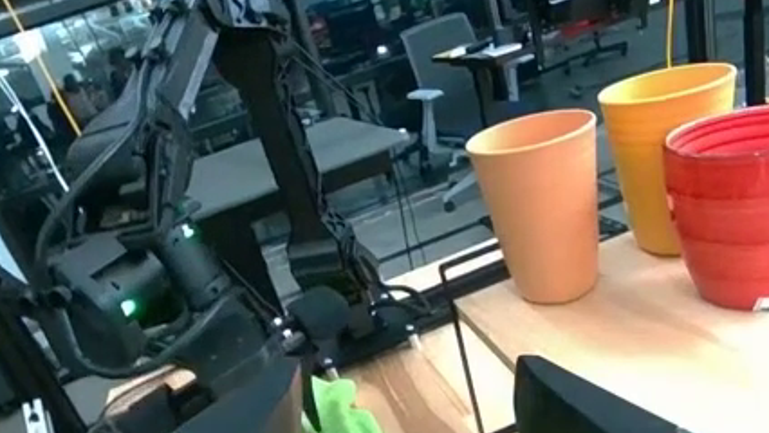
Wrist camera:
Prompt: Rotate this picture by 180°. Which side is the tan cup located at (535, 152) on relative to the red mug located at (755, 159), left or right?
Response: right

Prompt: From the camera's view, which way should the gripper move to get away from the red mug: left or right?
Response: left

